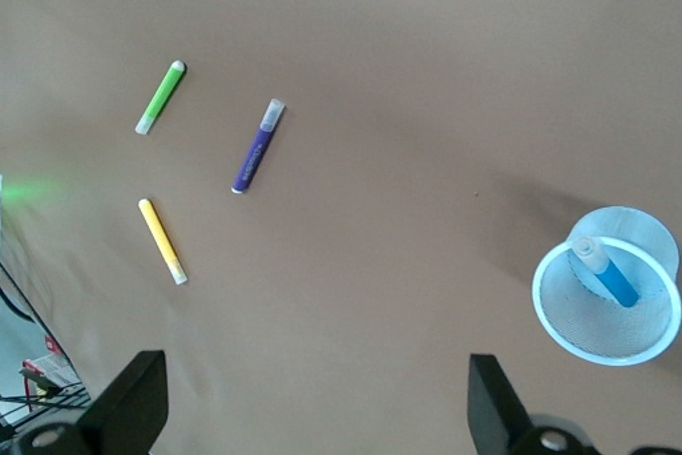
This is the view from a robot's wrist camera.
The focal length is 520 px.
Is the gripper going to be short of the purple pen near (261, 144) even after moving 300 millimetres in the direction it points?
Yes

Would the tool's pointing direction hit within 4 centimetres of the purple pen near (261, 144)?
No

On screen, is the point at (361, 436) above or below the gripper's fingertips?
Below

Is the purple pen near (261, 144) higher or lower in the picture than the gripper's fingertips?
Higher

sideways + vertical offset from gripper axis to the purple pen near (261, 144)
94 millimetres to the left, 49 millimetres up

